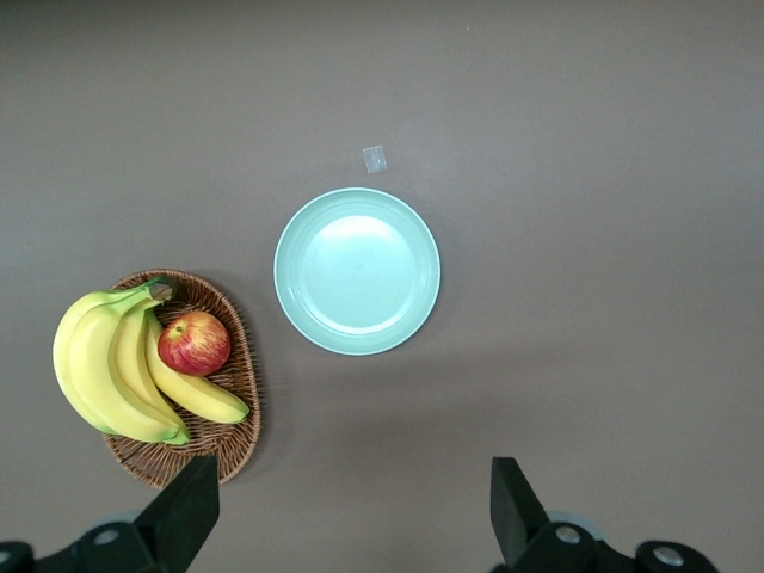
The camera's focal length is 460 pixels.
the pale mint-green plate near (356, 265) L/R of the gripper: left
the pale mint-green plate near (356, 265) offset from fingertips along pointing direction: 40.7 centimeters
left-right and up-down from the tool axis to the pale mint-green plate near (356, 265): 2.6 centimeters to the left, 5.9 centimeters up
